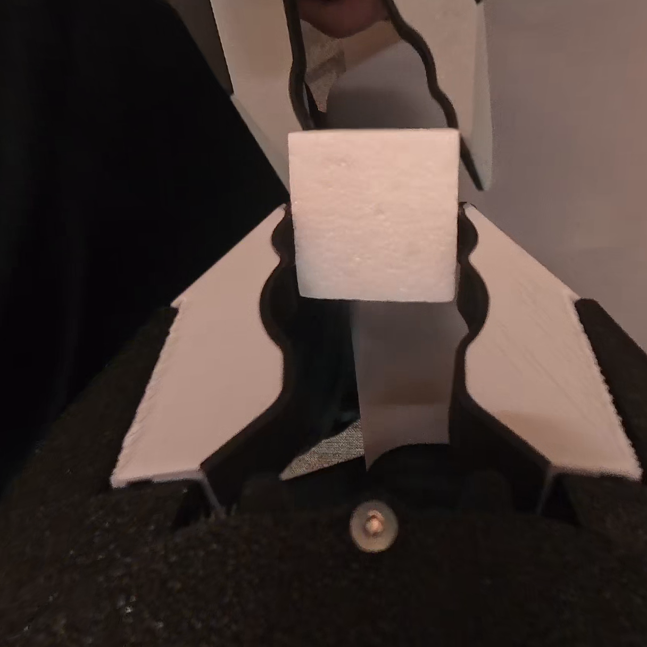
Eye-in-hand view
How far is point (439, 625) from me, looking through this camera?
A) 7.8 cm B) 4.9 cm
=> B
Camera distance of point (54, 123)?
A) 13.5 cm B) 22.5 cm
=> B
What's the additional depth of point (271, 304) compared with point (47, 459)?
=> 2.5 cm.
